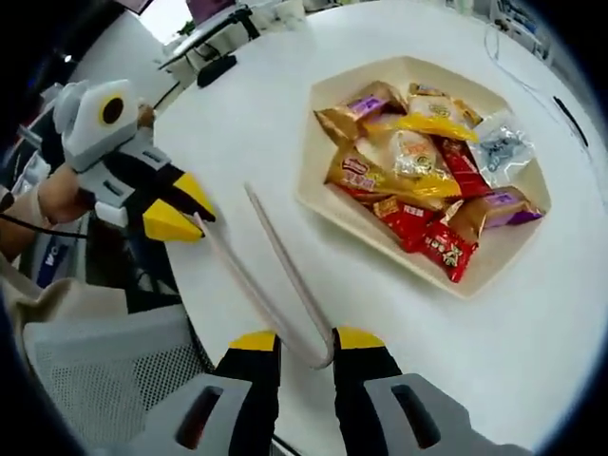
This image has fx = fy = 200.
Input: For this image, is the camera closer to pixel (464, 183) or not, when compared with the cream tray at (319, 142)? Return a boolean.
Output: true
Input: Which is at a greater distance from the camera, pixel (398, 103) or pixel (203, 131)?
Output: pixel (203, 131)
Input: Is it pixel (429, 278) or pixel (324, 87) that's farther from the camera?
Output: pixel (324, 87)
